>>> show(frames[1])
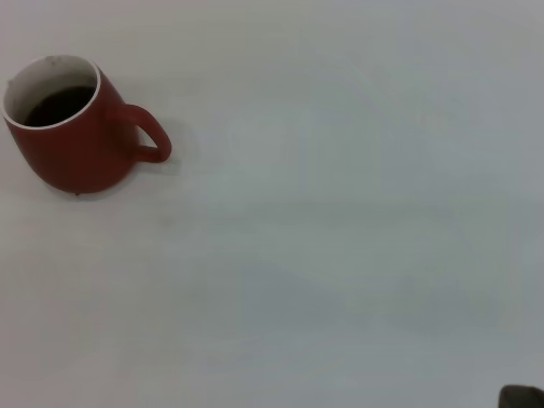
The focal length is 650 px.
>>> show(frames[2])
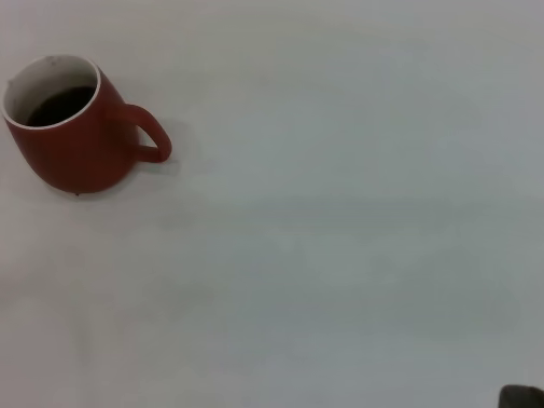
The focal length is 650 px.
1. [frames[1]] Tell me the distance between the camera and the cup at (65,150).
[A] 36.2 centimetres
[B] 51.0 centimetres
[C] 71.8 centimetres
B
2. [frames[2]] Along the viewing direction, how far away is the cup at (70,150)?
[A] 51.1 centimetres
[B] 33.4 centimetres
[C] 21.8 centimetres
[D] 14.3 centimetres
A
